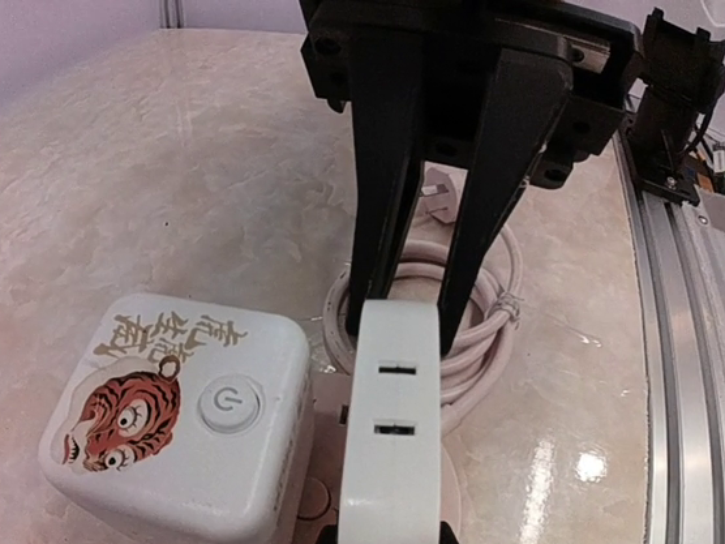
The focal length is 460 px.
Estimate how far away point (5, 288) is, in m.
0.220
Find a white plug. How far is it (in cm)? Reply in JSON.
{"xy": [390, 509], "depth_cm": 6.9}
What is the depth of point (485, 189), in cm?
10.3
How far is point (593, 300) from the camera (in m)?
0.253
